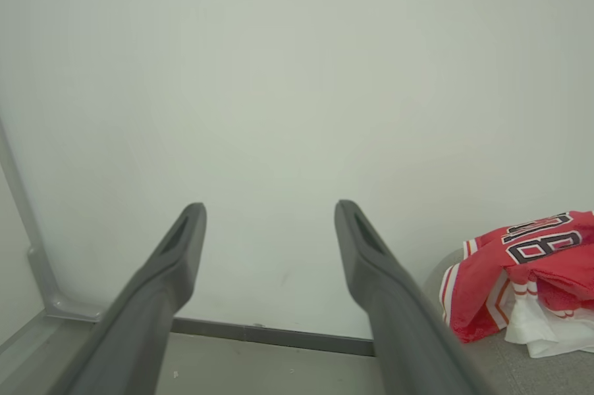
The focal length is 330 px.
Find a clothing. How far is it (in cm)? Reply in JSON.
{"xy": [579, 265], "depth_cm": 25.2}
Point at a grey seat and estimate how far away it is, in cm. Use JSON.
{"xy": [579, 394], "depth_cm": 24.3}
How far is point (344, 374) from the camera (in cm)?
65.2
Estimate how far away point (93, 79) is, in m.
0.583
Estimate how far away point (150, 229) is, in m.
0.686
